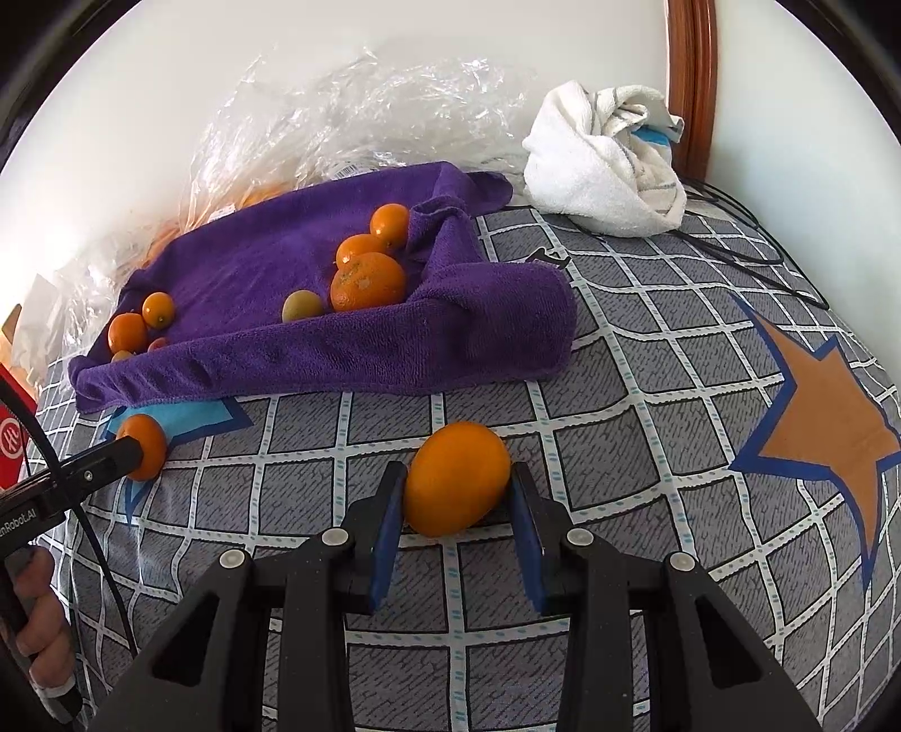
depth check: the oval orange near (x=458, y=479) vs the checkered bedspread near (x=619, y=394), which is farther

the checkered bedspread

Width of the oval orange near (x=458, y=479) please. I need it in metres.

around 0.041 metres

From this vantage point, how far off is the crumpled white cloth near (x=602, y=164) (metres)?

around 0.181 metres

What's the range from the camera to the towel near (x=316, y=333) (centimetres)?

around 14.0 centimetres

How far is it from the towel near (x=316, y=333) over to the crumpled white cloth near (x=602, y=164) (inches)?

around 8.0 inches

